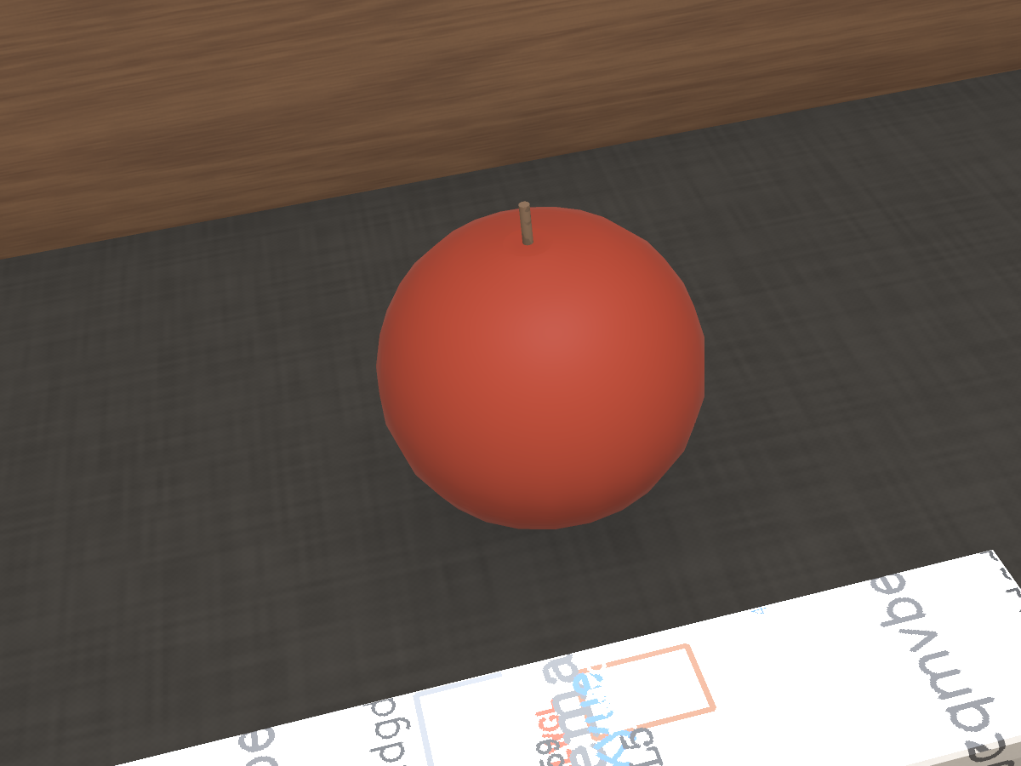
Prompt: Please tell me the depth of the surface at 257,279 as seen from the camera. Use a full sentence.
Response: Measured from the camera, the surface at 257,279 is 43.5 cm away.

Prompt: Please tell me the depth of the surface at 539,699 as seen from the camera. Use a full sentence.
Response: Measured from the camera, the surface at 539,699 is 25.0 cm away.

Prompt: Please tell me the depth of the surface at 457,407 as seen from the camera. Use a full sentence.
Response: Measured from the camera, the surface at 457,407 is 29.3 cm away.

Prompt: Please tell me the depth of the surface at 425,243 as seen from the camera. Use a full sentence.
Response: Measured from the camera, the surface at 425,243 is 44.2 cm away.

